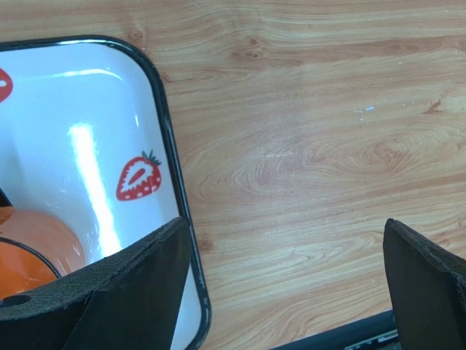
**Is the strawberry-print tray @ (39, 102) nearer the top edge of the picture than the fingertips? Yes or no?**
yes

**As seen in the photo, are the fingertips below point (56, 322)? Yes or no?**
no

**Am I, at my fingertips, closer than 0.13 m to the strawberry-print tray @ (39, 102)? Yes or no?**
no

